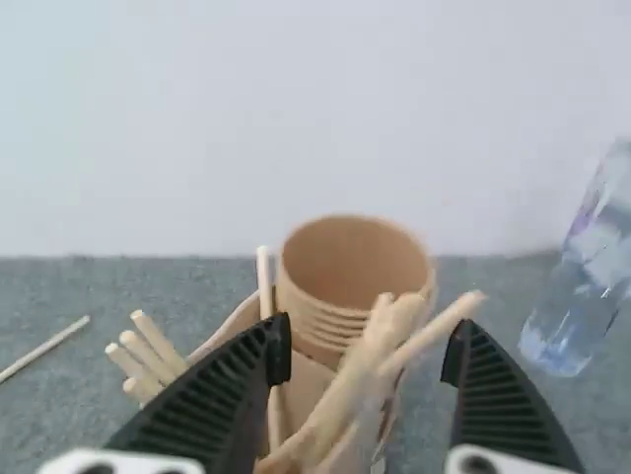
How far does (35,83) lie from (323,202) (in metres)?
0.30

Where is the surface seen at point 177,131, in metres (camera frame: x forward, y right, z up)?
(0.444, -0.131, 0.102)

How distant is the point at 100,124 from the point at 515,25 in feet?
1.32

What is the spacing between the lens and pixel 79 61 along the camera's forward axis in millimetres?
396

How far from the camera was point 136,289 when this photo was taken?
1.463 feet

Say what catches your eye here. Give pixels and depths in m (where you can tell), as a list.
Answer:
- top cup (356,276)
- clear plastic bottle (583,286)
- pale wall (315,99): 0.437 m
- bundled chopsticks (394,356)

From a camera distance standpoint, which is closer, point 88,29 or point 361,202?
point 88,29

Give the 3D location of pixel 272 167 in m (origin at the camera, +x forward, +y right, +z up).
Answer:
(0.473, -0.040, 0.071)

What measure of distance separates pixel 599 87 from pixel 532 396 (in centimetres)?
48.1

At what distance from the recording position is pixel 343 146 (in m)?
0.47

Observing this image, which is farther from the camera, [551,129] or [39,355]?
[551,129]

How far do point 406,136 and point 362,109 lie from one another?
58 millimetres

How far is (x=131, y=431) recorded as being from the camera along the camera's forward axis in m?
0.08

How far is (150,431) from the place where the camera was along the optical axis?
8.3cm

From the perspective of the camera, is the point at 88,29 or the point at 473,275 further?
the point at 473,275

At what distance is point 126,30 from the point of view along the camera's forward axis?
38.6 centimetres

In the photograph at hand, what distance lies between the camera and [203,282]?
0.46m

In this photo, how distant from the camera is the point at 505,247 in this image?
57.0 cm
